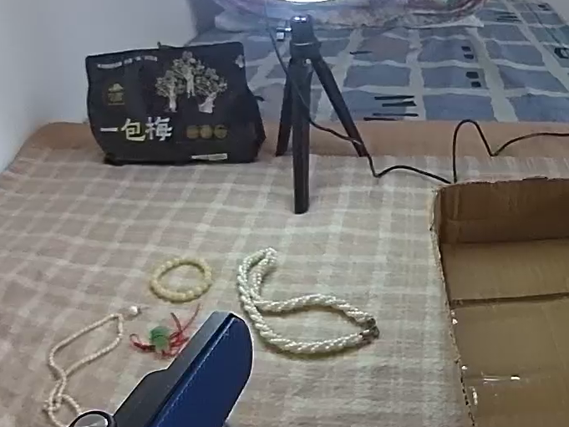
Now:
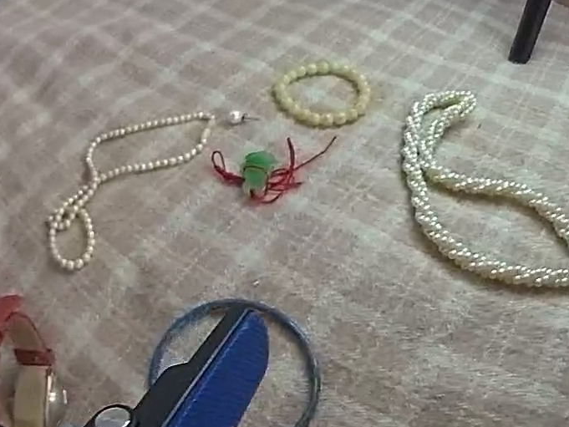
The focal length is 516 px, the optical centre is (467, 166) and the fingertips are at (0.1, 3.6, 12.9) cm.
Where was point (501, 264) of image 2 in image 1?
[316, 343]
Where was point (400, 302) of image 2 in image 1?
[267, 381]
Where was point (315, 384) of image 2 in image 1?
out of view
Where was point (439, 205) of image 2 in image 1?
[272, 323]
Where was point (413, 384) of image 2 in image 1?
[288, 420]
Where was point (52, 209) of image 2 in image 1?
[43, 400]
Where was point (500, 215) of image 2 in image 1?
[309, 317]
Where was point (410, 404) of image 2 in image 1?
out of view
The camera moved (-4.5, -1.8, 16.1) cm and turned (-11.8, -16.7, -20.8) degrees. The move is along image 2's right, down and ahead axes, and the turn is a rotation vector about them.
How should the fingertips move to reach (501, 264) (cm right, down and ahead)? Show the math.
Match in image 1: (316, 343)
Lens distortion: too large to triangulate
Depth by eye ≈ 22.9 cm
Right of the camera = (x - centre x) · depth / focal length = (501 - 467) · 22.9 / 516 = 1.5 cm
Down from the camera = (y - centre y) · depth / focal length = (264 - 166) · 22.9 / 516 = 4.3 cm
Offset = (right, down, depth) - fingertips = (1.5, 4.3, 22.9) - (0.1, 3.6, 12.9) = (1.4, 0.7, 10.0) cm
Would closing now pinch that exact spot? no
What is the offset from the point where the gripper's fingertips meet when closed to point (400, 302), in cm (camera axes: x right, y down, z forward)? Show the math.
Match in image 1: (267, 381)
Lens distortion: too large to triangulate
Depth by eye ≈ 21.3 cm
Right of the camera ≈ -2.8 cm
Down from the camera ≈ 5.8 cm
Offset = (right, down, depth) - fingertips = (-2.8, 5.8, 21.3) - (0.1, 3.6, 12.9) = (-2.9, 2.2, 8.4) cm
Would closing now pinch that exact spot? no
